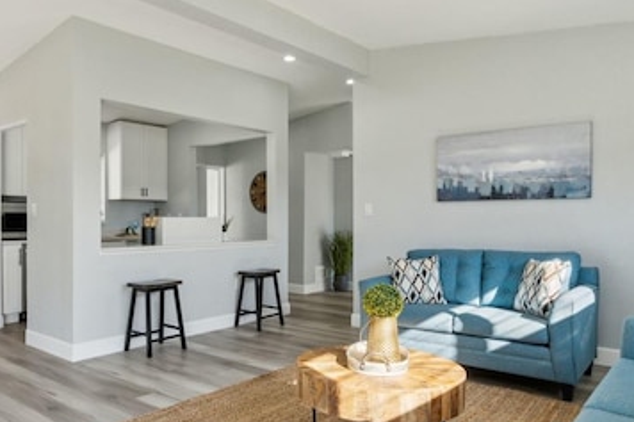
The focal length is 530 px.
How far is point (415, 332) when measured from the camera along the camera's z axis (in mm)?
4019

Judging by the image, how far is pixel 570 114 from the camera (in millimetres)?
4676

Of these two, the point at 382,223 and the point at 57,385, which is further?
the point at 382,223

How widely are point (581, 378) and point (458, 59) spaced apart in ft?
9.14

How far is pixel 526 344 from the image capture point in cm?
371

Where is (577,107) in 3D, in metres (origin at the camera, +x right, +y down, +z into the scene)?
(2.01, -0.81, 4.65)

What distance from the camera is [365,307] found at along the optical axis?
258 cm

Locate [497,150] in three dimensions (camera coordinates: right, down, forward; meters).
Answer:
(1.50, -0.51, 4.90)

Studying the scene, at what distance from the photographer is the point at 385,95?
17.8 feet

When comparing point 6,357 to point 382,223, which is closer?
point 6,357

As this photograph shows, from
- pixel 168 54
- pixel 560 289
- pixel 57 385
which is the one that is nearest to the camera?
pixel 57 385

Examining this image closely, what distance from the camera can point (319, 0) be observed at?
13.1ft

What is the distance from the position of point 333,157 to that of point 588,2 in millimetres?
5089

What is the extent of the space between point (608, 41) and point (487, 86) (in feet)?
2.88

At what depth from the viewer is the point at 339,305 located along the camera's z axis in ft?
23.1

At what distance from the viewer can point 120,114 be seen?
685 cm

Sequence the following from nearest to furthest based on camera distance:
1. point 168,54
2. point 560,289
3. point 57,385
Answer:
point 57,385 → point 560,289 → point 168,54

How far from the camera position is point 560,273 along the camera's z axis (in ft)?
13.4

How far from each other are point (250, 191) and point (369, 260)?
10.6 feet

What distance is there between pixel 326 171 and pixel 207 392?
567cm

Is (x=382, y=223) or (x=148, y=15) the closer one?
(x=148, y=15)

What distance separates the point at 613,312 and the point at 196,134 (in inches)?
209

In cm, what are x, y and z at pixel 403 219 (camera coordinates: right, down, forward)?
(78, 9, 529)
